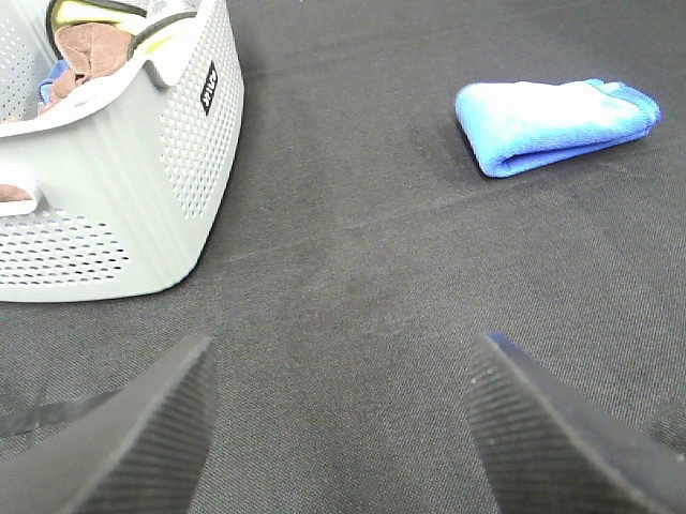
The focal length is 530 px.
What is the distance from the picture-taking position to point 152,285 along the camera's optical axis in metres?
0.431

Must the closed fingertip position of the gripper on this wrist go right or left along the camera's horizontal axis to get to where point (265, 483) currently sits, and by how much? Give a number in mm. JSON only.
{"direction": "left", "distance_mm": 49}

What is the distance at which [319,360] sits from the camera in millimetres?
395

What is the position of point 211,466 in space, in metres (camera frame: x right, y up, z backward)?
(-0.085, -0.154, -0.352)

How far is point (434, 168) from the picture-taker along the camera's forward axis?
52.1 cm

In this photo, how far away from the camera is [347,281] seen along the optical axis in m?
0.441

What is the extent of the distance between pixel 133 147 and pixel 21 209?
8.3 cm

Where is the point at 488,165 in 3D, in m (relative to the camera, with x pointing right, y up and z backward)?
(0.135, 0.062, -0.485)

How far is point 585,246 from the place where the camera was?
1.463 ft

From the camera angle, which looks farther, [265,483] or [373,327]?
[373,327]

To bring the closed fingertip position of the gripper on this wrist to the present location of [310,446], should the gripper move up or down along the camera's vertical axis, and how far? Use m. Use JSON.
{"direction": "down", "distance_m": 0.110}

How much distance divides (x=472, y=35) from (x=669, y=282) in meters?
0.395

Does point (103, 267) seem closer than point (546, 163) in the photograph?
Yes

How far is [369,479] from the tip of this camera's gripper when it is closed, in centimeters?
25.2

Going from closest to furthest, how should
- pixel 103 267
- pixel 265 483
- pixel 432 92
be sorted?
pixel 265 483, pixel 103 267, pixel 432 92

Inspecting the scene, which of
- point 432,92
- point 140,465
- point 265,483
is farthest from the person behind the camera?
point 432,92

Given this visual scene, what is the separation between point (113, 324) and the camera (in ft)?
1.417

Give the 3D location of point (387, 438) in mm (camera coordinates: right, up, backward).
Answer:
(31, -137, -355)

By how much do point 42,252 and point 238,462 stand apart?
20.7cm

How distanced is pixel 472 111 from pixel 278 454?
0.351 metres

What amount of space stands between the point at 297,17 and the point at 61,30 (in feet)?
1.002

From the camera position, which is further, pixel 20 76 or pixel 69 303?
pixel 20 76

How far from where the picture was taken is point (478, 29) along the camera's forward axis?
680 millimetres

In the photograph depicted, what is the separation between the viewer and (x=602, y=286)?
419 millimetres

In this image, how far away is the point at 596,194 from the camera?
48.1 cm

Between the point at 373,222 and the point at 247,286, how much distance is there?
127mm

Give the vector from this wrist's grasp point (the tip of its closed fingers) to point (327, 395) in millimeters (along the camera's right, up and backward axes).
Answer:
(-10, -84, -257)
